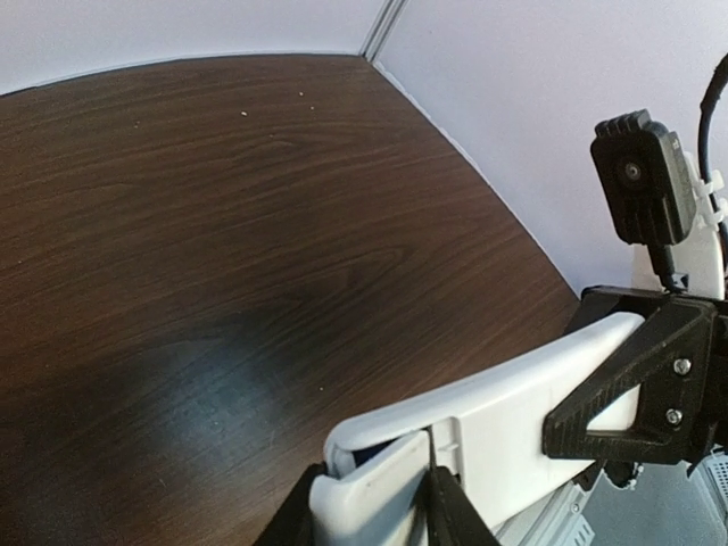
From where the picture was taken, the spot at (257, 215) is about 0.370 meters away.
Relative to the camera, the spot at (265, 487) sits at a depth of 0.244 meters.
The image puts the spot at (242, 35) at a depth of 0.513 meters.
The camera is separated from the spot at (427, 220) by 0.477 meters.
